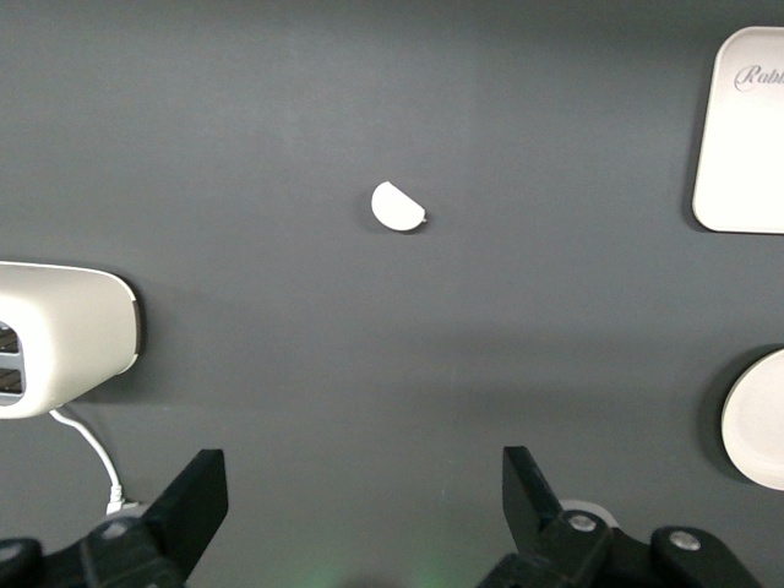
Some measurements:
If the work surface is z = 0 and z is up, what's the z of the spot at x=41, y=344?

168mm.

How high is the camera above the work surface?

585mm.

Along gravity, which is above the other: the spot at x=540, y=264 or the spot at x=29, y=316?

The spot at x=29, y=316.

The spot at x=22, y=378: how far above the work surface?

163mm.

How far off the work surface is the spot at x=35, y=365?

170mm.

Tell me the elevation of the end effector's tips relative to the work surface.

436mm.

